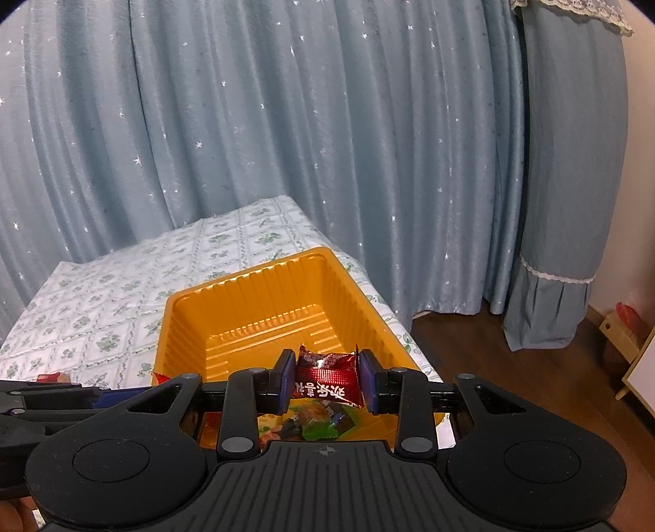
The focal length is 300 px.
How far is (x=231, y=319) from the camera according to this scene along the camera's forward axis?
14.79 inches

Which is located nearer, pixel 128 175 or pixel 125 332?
pixel 125 332

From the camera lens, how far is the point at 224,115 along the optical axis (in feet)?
2.287

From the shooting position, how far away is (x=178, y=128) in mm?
692

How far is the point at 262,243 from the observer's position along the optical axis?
572 mm

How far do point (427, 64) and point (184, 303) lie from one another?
1.013 metres

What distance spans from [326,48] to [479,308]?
1.250 meters

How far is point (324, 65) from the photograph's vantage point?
72.4 centimetres

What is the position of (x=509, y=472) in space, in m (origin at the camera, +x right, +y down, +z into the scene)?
(0.036, 0.036, 0.043)

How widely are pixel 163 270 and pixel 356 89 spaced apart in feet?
2.297

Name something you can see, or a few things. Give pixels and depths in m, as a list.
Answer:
- dark red candy [327, 378]: 0.131 m

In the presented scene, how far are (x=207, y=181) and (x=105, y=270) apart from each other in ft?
1.250

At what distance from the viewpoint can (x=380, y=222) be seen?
968 millimetres

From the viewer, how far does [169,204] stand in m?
0.760

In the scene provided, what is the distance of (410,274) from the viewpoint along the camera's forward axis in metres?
1.182

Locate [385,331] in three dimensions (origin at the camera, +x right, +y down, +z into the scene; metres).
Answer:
(0.048, 0.039, 0.243)

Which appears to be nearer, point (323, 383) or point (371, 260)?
point (323, 383)

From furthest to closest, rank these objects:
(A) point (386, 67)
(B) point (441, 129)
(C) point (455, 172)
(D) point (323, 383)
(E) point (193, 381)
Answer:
1. (C) point (455, 172)
2. (B) point (441, 129)
3. (A) point (386, 67)
4. (D) point (323, 383)
5. (E) point (193, 381)
